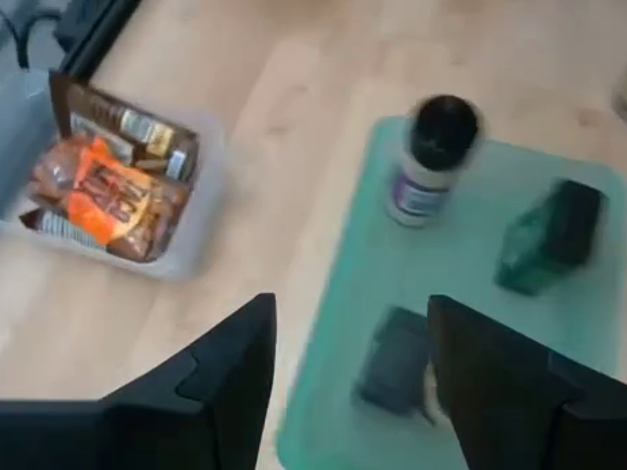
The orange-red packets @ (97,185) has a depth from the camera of 345 mm.
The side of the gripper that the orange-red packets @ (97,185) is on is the left.
